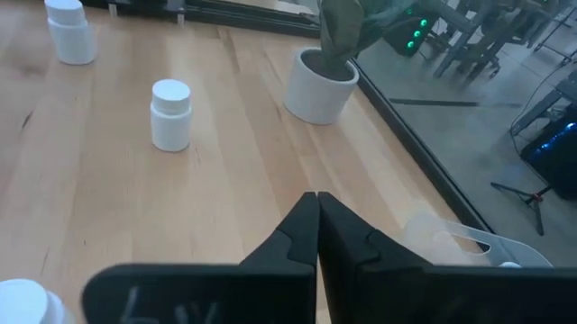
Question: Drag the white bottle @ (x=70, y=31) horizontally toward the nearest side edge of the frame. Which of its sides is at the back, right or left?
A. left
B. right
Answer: B. right

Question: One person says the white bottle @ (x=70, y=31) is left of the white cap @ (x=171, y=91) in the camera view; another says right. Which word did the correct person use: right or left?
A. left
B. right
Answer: A. left

